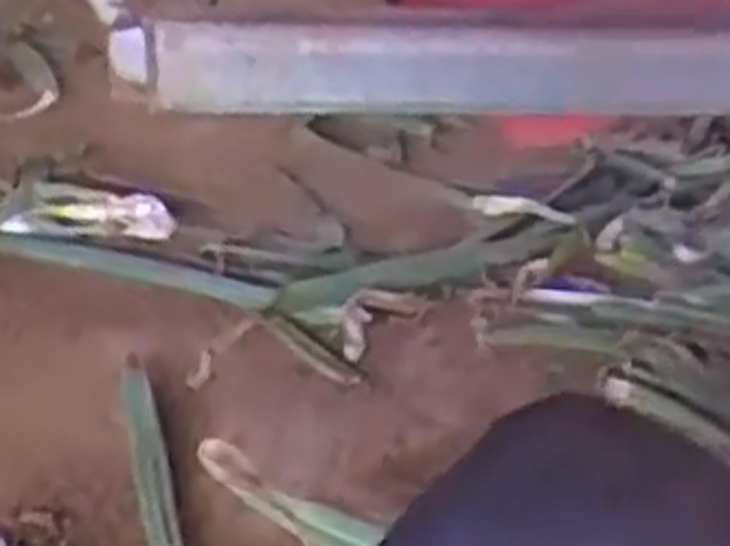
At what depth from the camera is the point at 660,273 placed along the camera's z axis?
4.899 ft

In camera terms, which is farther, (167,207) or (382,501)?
(167,207)

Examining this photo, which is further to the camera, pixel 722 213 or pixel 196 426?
pixel 722 213

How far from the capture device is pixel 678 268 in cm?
151.3

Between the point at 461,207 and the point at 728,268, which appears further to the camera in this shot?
the point at 461,207

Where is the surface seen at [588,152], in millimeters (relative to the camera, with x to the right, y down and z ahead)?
(289, -155, 1726)

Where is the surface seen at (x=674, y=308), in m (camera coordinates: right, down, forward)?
(0.334, 0.038, 1.438)

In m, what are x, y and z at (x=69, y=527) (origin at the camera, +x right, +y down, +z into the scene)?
(-0.249, 0.214, 1.090)

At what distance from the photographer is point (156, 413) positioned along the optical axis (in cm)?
122.1

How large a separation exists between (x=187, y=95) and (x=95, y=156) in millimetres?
913

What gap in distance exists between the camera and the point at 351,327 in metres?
1.394

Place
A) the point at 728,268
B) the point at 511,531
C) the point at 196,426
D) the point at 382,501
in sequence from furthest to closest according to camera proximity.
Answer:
the point at 728,268 → the point at 196,426 → the point at 382,501 → the point at 511,531

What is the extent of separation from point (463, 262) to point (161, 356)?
15.62 inches

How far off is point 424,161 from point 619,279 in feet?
1.286

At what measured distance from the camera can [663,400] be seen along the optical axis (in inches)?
51.06

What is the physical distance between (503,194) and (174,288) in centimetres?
48.1

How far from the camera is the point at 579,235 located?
1.587 metres

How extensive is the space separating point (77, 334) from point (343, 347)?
11.32 inches

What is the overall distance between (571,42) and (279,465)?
480mm

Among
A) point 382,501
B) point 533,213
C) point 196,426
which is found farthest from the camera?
point 533,213

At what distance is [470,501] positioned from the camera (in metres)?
0.449

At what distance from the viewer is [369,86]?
3.697ft

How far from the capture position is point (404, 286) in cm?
144.9
